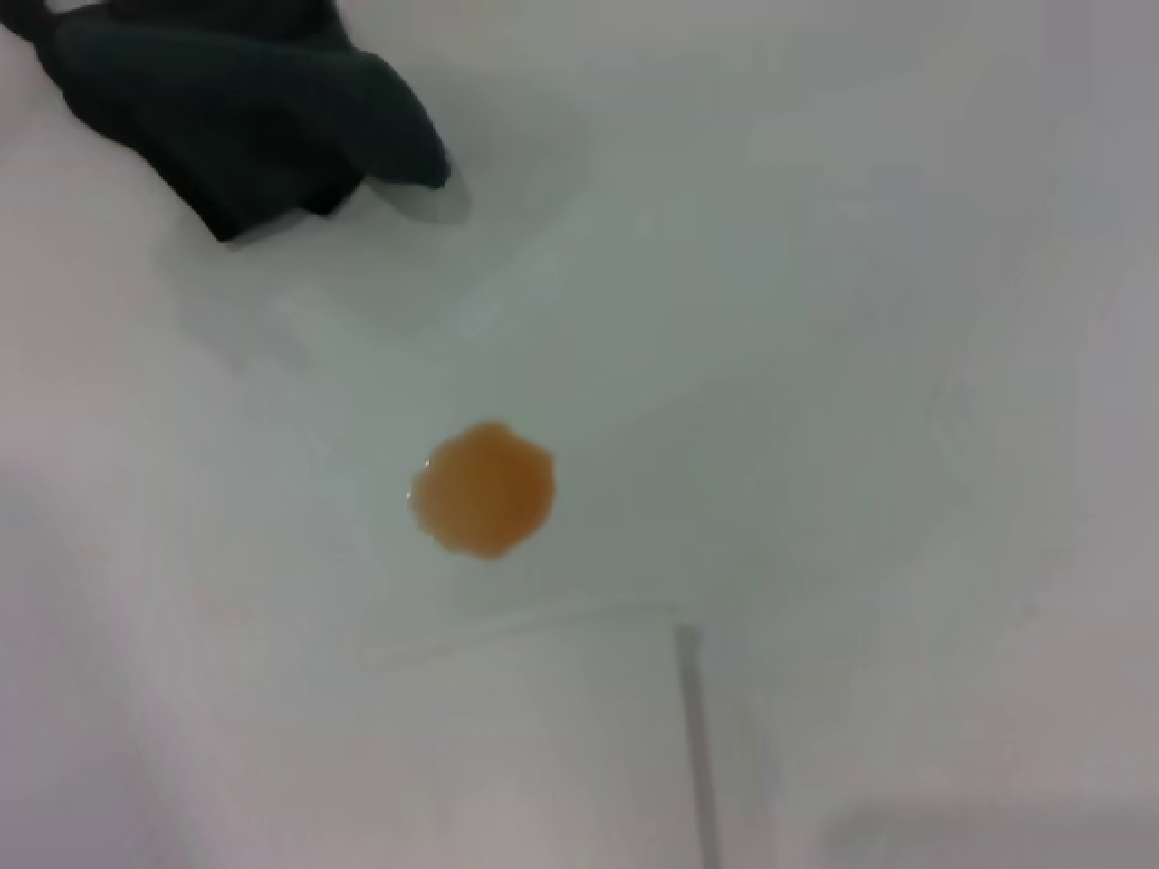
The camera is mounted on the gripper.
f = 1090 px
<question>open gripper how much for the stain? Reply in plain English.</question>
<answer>Probably around 38 millimeters.</answer>
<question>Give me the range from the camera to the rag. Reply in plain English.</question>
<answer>Its depth is about 328 millimeters.</answer>
